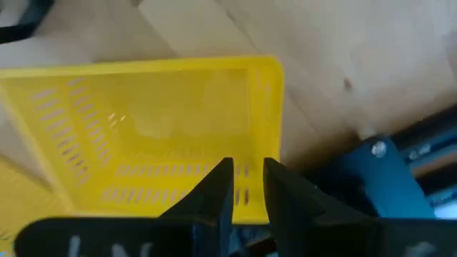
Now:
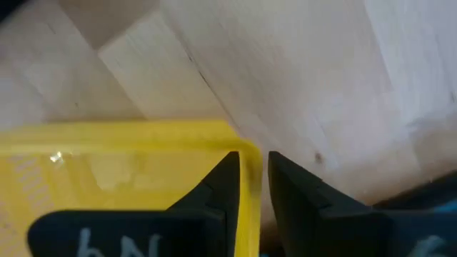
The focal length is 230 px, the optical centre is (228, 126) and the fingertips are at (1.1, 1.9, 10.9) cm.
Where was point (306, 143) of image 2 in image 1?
[336, 71]
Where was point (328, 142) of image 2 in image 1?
[357, 68]
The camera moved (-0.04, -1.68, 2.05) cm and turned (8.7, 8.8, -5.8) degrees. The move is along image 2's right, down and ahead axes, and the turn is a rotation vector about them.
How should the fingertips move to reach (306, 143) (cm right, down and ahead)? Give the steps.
Match in image 1: (336, 71)
Lens distortion: small
With the camera's turn undone = (336, 71) rotated by (-8.7, -8.8, 5.8) degrees = (297, 118)
Disparity in y = 118 − 143 = -25 px
Pixels from centre = 118 − 126 = -8 px
Depth = (focal length × move down − pixels from centre × move ahead) / disparity = (230 × (-1.68) − (-8) × 2.05) / (-25) = (-386.4 − (-16.4)) / (-25) = -370 / (-25) = 14.8 cm
Right of the camera = (x − centre x) × depth / focal length = (306 − 228) × 14.8 / 230 = 5.0 cm
Down from the camera = (y − centre y) × depth / focal length = (143 − 126) × 14.8 / 230 = 1.1 cm
From the fingertips = (right, down, depth) − fingertips = (5.0, 1.1, 14.8) − (1.1, 1.9, 10.9) = (3.9, -0.8, 3.9) cm
Between the fingers? no
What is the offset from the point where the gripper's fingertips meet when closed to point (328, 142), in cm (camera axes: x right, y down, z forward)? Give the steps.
Match in image 1: (357, 68)
Lens distortion: small
With the camera's turn undone = (357, 68) rotated by (-8.7, -8.8, 5.8) degrees = (315, 117)
Disparity in y = 117 − 142 = -25 px
Pixels from centre = 117 − 126 = -9 px
Depth = (focal length × move down − pixels from centre × move ahead) / disparity = (230 × (-1.68) − (-9) × 2.05) / (-25) = (-386.4 − (-18.45)) / (-25) = -367.95 / (-25) = 14.7 cm
Right of the camera = (x − centre x) × depth / focal length = (328 − 228) × 14.7 / 230 = 6.4 cm
Down from the camera = (y − centre y) × depth / focal length = (142 − 126) × 14.7 / 230 = 1.0 cm
From the fingertips = (right, down, depth) − fingertips = (6.4, 1.0, 14.7) − (1.1, 1.9, 10.9) = (5.3, -0.9, 3.8) cm
Between the fingers? no
